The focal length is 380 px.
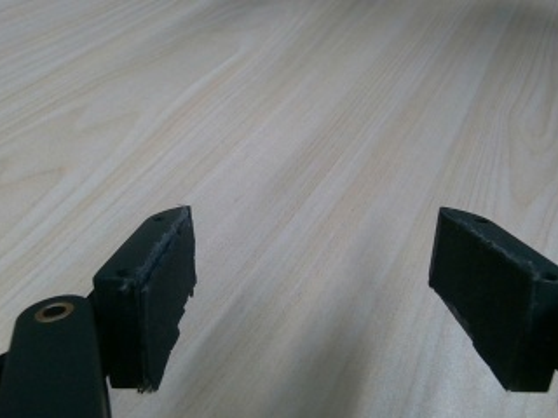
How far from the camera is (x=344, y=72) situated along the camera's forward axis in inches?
8.18

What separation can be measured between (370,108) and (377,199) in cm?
5.7

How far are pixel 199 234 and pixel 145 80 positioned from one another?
0.311 ft

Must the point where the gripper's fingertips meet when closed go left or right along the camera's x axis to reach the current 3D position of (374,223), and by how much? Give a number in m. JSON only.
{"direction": "right", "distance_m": 0.028}

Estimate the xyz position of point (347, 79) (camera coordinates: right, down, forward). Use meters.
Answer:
(0.037, -0.070, 0.205)

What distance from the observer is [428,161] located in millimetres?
175

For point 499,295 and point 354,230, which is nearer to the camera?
point 499,295

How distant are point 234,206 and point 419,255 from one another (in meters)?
0.075

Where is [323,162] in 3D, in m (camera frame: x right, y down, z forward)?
(0.020, -0.021, 0.169)

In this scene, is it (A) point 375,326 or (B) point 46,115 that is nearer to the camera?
(A) point 375,326

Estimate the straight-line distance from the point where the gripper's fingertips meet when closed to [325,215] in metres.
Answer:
0.041

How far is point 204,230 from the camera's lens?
0.144 metres

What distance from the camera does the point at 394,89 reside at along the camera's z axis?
20.3cm

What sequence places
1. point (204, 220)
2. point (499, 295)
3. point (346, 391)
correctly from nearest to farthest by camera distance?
point (499, 295), point (346, 391), point (204, 220)

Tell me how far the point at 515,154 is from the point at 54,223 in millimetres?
205

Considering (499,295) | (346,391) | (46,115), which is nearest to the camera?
(499,295)

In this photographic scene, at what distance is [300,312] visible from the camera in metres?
0.129

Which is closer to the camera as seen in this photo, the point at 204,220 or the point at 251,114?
the point at 204,220

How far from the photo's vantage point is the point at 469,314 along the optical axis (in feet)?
0.275

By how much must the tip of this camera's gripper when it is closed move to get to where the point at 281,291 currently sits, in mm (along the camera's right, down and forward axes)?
(-9, 21, 19)

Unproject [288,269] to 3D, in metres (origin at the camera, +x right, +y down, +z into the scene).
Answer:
(0.004, 0.022, 0.138)

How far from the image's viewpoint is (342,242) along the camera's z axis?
0.479 ft

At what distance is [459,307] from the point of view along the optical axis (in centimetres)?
8.8

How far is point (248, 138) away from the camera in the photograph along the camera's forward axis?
0.173 metres

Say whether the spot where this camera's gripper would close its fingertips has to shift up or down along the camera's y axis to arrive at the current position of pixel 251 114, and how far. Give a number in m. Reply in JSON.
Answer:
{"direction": "up", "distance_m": 0.053}

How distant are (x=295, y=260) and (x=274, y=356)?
3.5 centimetres

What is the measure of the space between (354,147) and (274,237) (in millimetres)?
62
